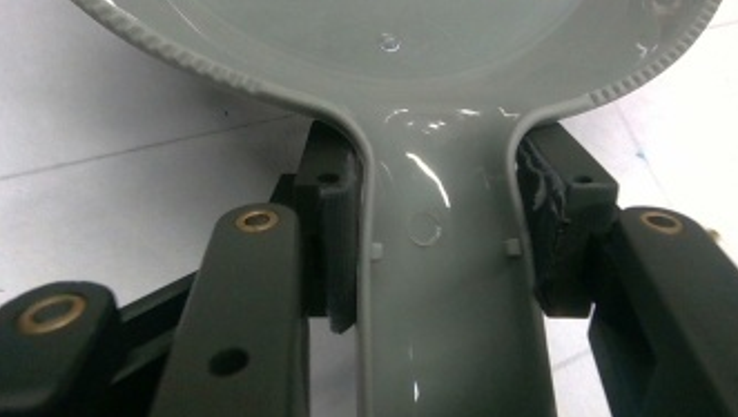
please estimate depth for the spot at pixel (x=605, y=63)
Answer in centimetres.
11.0
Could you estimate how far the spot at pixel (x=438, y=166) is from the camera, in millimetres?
100
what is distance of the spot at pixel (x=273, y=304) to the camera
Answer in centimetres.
6.2
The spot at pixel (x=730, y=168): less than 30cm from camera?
yes
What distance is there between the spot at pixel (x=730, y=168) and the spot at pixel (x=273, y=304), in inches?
7.0
